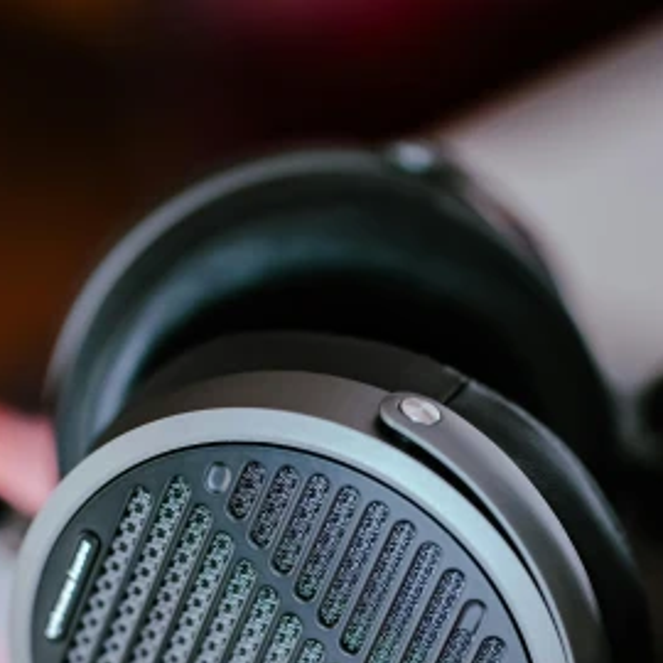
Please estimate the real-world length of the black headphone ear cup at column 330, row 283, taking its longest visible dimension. Measured along its longest side, the black headphone ear cup at column 330, row 283 is about 8.7 cm.
